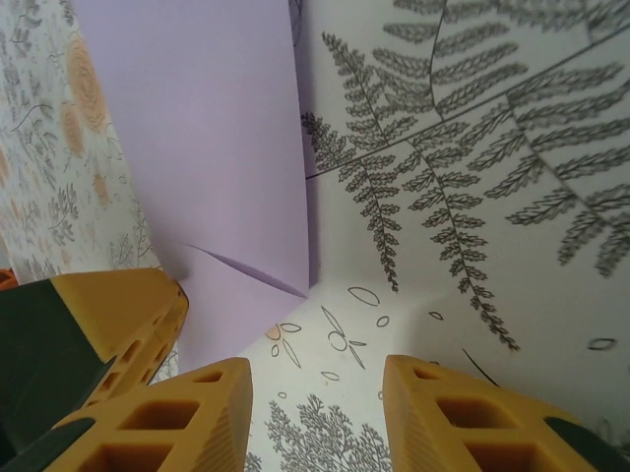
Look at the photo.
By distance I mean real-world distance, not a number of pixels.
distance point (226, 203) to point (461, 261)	3.0 in.
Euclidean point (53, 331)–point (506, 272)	5.3 in.
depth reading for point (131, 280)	5.7 in.
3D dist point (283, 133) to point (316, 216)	0.9 in.
